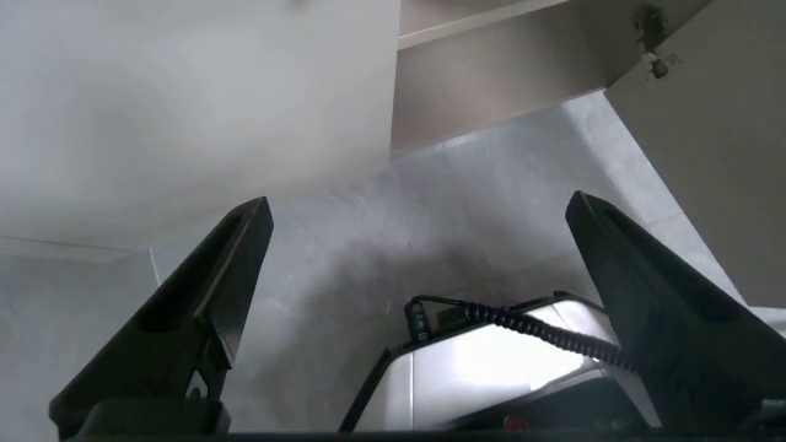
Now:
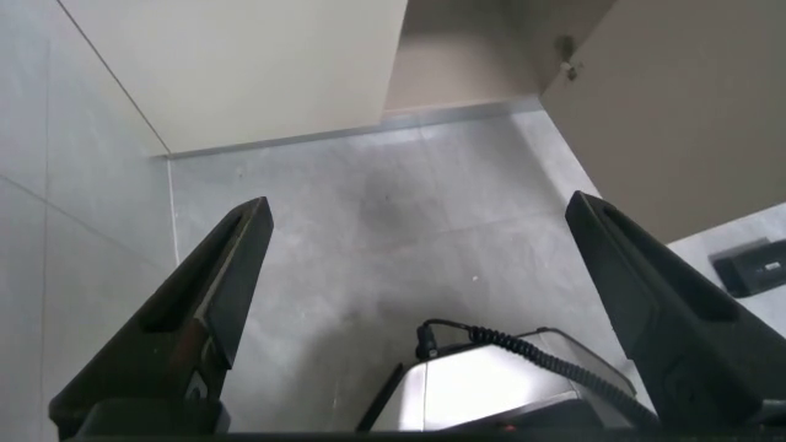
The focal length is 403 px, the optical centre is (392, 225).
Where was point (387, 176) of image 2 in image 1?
hidden
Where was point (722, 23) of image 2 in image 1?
out of view
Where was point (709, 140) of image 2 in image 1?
out of view
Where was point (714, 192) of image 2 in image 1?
out of view
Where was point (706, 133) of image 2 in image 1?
out of view
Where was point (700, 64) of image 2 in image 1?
out of view
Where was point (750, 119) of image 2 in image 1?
out of view
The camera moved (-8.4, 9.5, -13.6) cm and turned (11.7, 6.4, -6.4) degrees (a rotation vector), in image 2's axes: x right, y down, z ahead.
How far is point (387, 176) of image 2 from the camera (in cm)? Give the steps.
Same point in image 1: hidden, so can't triangulate
Estimated depth ≈ 84.4 cm
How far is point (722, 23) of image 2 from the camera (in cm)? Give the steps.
Same point in image 1: out of view, so can't triangulate
Estimated depth ≈ 53.6 cm
